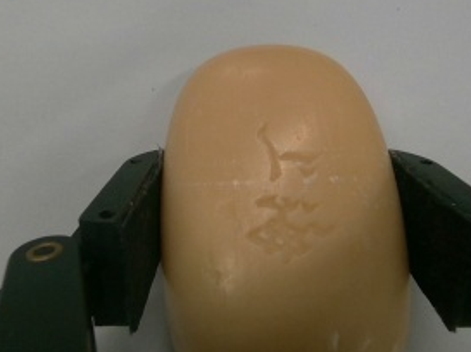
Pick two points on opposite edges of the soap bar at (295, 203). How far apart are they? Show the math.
True span ≈ 5.1 cm
Opposite edges: (163, 203), (399, 203)
Apparent span = 399 − 163 = 236 px
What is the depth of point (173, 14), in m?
0.134
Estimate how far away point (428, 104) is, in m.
0.120
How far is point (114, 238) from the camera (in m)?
0.064
